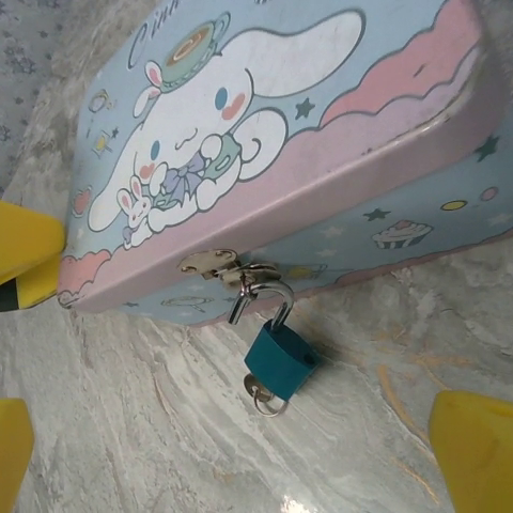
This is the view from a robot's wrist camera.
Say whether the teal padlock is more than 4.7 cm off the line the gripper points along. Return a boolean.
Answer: False
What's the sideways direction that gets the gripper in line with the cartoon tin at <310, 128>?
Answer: Right
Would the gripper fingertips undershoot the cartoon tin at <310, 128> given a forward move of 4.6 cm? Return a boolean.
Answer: False
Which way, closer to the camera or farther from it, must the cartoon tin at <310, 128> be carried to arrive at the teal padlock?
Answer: Farther
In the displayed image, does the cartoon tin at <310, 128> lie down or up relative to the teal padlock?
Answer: Up
